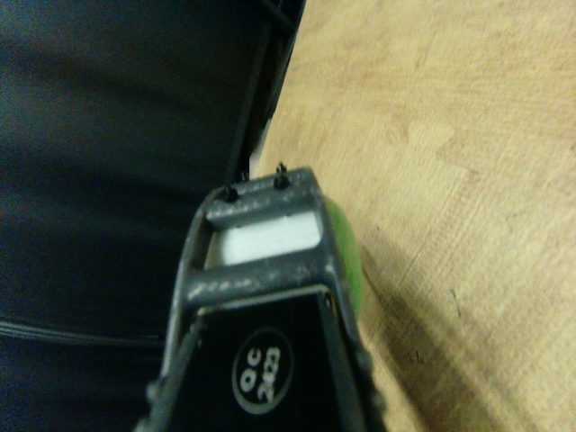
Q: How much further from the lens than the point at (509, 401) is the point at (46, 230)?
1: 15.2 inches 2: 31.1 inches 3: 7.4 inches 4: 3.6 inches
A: 1: 15.2 inches
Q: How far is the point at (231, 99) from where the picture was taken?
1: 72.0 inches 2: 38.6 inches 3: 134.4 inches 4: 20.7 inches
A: 4: 20.7 inches
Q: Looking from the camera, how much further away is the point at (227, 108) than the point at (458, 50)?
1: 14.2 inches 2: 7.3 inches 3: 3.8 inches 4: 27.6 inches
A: 1: 14.2 inches
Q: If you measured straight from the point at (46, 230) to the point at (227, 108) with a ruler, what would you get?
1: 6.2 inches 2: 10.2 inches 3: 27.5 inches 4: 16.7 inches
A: 4: 16.7 inches
